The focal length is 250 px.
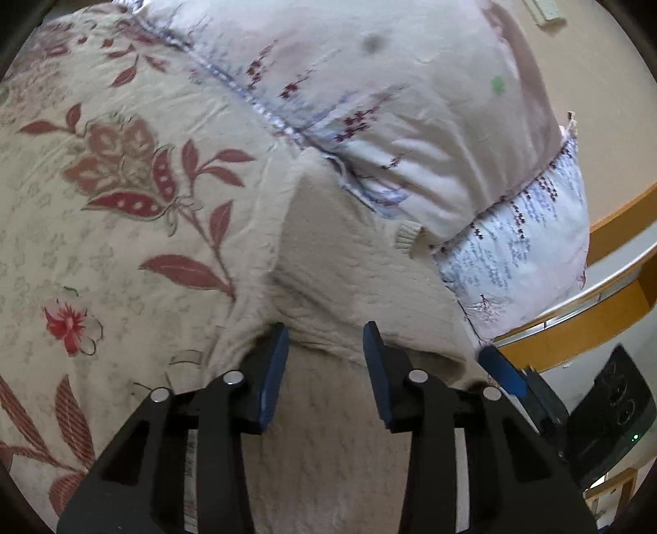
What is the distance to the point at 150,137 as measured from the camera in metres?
0.109

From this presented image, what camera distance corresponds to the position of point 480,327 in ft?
1.631

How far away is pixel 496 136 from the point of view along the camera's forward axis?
0.668 ft

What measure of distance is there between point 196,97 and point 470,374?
1.025ft

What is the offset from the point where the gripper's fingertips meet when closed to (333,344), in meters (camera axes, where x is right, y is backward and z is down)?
(0.004, -0.016, 0.010)

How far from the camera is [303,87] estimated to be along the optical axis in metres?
0.173

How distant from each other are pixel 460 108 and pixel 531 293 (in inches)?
16.83

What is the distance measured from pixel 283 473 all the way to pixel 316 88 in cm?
26.3

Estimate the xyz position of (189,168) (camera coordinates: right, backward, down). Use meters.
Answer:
(-0.083, -0.127, -0.060)

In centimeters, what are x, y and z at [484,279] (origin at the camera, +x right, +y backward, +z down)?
(28.4, -39.2, 1.9)

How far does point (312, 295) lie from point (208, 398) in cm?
8.4

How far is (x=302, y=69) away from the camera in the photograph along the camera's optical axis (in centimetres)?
15.9

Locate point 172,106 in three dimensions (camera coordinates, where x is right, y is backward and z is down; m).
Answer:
(-0.112, -0.128, -0.118)

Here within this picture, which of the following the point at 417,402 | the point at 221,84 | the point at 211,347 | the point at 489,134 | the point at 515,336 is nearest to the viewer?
the point at 417,402

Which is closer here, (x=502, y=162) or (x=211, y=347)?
(x=211, y=347)

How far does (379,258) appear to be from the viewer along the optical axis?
0.203 metres

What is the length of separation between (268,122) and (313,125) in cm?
4.4

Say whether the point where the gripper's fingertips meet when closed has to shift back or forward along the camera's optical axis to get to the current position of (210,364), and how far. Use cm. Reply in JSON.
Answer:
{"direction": "back", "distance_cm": 3.3}

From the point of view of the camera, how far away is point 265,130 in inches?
7.82

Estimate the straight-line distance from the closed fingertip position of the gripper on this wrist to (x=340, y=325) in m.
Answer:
0.021

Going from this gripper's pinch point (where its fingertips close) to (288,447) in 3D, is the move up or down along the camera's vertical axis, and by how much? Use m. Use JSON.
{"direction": "down", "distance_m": 0.051}

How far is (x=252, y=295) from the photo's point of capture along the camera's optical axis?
0.400ft

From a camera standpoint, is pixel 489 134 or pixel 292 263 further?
pixel 489 134

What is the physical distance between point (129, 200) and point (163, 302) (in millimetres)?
54

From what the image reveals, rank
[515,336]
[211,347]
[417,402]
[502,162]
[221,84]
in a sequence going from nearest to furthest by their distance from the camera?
[417,402] < [211,347] < [221,84] < [502,162] < [515,336]

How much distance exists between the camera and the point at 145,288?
86 millimetres
